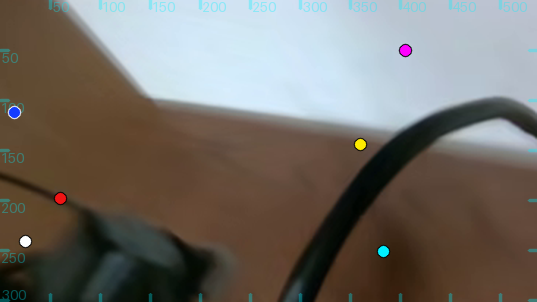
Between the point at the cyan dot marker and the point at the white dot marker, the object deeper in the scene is the point at the white dot marker.
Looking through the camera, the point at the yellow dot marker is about 76.3 cm away.
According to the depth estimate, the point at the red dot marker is 101.7 cm from the camera.
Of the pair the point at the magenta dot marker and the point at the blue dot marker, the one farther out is the point at the blue dot marker.
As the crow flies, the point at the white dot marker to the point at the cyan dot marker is 74.0 cm.
